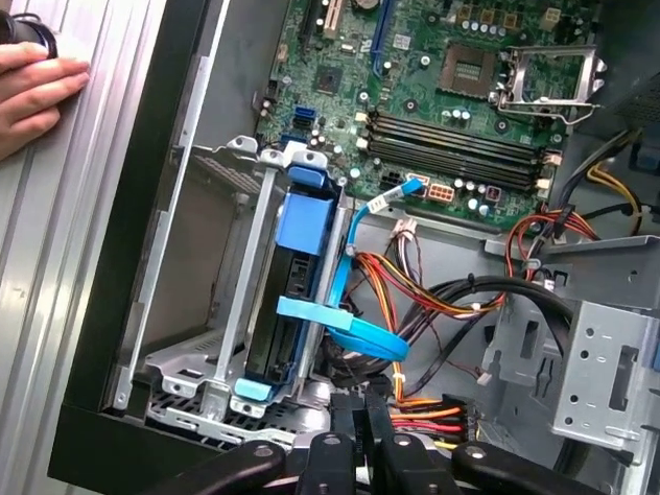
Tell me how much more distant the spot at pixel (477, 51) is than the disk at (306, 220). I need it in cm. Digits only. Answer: 13.6
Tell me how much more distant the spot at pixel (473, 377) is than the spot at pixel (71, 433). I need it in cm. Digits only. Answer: 15.1
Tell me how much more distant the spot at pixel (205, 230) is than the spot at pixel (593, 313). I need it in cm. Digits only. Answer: 12.2
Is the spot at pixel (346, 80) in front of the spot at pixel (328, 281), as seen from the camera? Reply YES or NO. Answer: NO
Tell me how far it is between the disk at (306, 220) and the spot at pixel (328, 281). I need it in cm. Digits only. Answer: 3.3
